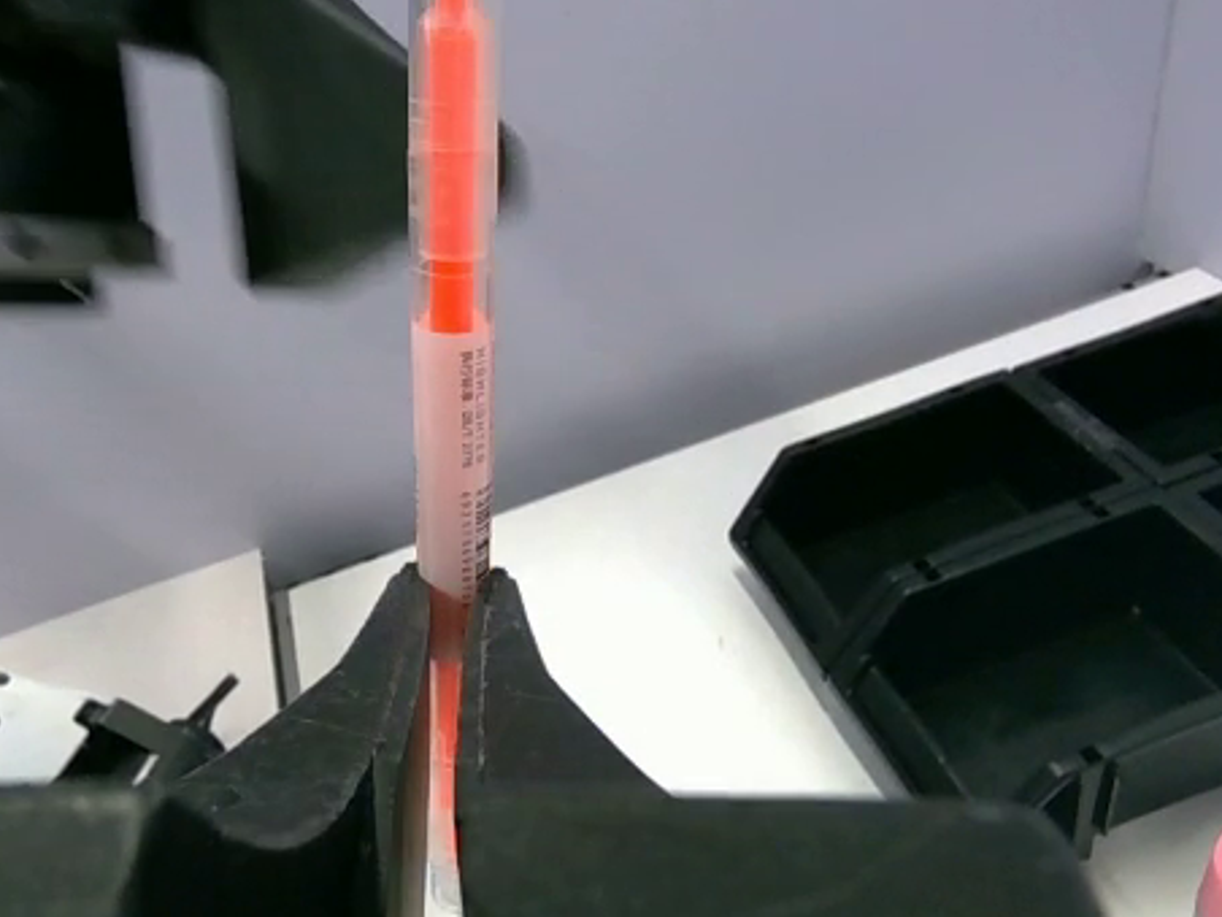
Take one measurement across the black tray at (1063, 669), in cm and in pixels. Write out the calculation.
True size: about 13.0 cm
Edge pixels: (1040, 533), (1139, 816)
Size in the image = sqrt((1139 - 1040)^2 + (816 - 533)^2) = 300 px
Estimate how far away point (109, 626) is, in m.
0.73
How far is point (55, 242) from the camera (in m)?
0.20
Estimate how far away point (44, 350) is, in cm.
64.1
